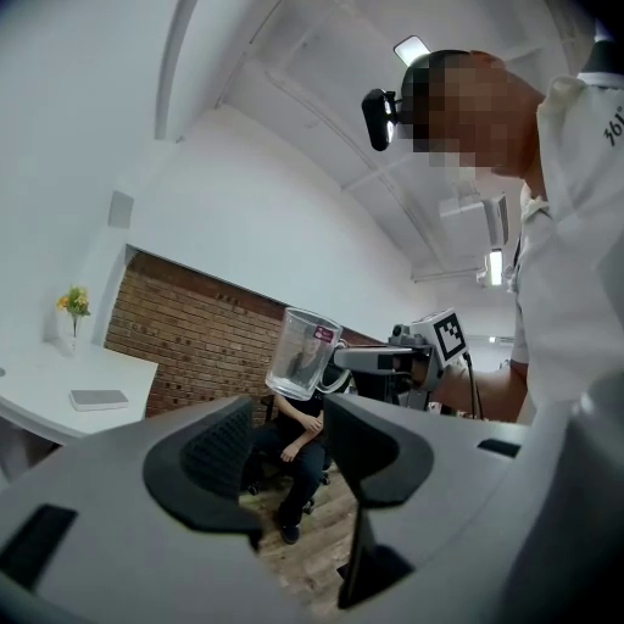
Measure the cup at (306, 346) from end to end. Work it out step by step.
Physical size ≈ 10.4 cm
Edge pixels: (291, 397), (316, 313)
Apparent size = √((316 − 291)² + (397 − 313)²) = 88 px
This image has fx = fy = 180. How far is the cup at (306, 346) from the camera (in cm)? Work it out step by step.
Depth = focal length × physical size ÷ apparent size = 180 × 10.4 ÷ 88 = 21.3 cm
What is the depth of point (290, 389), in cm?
20.7
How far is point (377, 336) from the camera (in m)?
2.244
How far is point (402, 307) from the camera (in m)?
2.642
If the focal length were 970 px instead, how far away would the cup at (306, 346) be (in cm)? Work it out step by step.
Depth = focal length × physical size ÷ apparent size = 970 × 10.4 ÷ 88 = 114.6 cm
